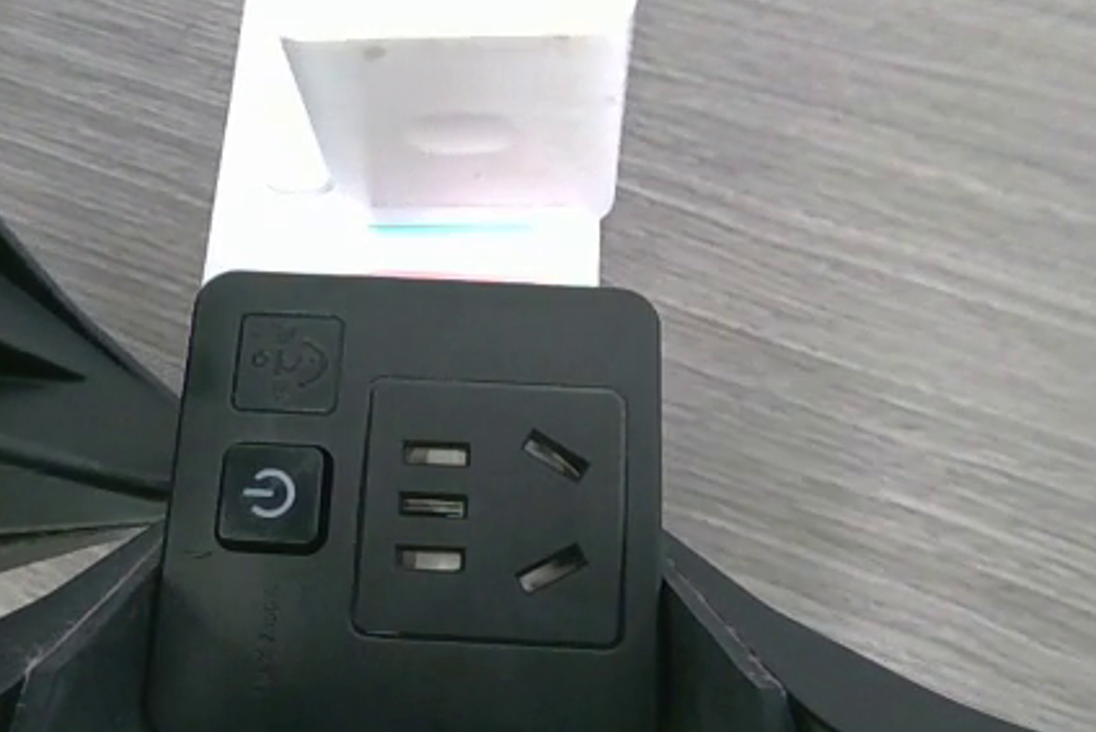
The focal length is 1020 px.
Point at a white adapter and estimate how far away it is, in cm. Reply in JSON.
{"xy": [456, 9], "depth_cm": 13.8}
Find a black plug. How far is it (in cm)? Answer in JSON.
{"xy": [414, 523], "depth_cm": 11.8}
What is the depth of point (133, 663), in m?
0.112
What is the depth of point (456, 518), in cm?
11.8
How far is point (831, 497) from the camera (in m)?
0.203
